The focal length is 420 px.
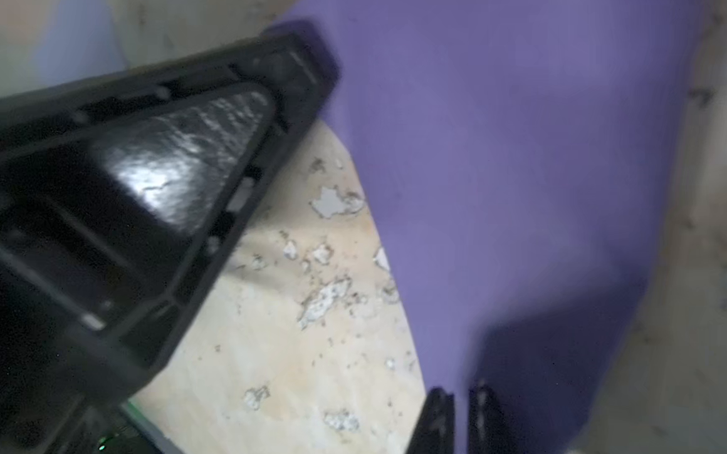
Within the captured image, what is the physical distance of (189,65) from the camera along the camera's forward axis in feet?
0.32

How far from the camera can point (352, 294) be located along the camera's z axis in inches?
5.34

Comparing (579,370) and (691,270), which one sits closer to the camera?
(691,270)

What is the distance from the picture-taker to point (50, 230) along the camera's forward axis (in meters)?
0.10

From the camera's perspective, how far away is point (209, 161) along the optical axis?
0.11 metres

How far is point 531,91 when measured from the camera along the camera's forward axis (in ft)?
0.23

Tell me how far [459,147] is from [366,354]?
76 millimetres

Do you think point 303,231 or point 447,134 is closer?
point 447,134

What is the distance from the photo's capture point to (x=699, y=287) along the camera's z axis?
6.4 cm

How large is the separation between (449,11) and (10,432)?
114mm

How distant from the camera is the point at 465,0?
0.242 ft

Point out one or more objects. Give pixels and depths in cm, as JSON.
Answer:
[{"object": "paper", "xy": [511, 64], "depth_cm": 7.1}]

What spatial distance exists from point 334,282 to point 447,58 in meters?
0.08

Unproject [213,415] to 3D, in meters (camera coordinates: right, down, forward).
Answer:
(-0.074, 0.089, 0.253)

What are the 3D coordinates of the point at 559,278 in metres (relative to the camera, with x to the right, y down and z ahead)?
(0.040, 0.010, 0.081)

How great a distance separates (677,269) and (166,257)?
110 mm

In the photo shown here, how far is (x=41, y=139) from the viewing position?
0.313ft

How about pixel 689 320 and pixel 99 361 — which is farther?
pixel 99 361
